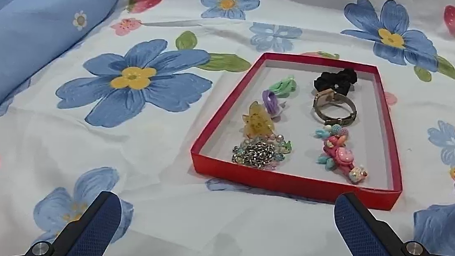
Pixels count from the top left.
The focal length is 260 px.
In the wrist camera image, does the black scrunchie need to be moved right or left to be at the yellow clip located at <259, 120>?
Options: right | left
left
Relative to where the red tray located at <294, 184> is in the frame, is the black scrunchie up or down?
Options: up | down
up
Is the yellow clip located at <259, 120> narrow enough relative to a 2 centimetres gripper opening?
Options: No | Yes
No
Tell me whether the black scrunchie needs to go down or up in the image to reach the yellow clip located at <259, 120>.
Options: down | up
down
